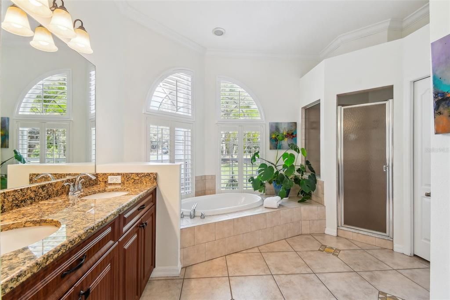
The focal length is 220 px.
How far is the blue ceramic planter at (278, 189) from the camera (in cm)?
353.3
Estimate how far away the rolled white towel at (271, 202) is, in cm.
307.8
